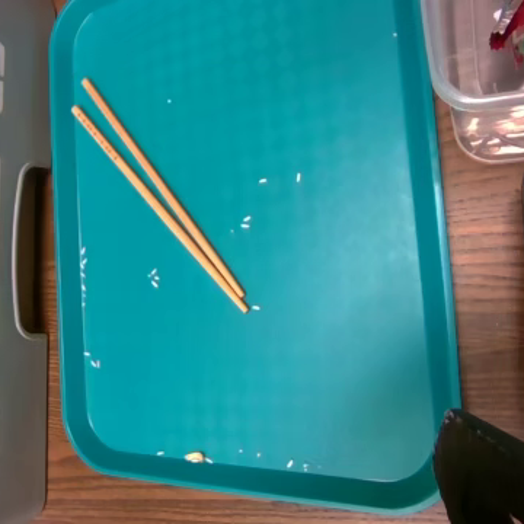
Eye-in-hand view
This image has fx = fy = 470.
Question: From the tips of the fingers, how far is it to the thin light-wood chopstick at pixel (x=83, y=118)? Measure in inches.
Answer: 14.7

